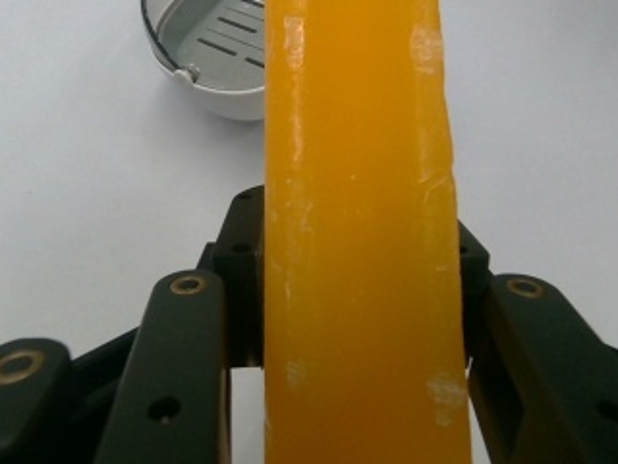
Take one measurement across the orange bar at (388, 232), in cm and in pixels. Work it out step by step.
Real size ≈ 3.4 cm
Opposite edges: (265, 232), (456, 232)
Size in the image = 456 - 265 = 191 px
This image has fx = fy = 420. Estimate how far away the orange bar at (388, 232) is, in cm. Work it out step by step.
Distance = focal length · real size / size in the image = 420 · 3.4 / 191 = 7.5 cm
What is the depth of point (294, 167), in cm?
7.6
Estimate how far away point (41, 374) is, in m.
0.058
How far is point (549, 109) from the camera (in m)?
0.243
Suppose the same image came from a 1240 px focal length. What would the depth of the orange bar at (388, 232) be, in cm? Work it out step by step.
Distance = focal length · real size / size in the image = 1240 · 3.4 / 191 = 22.1 cm
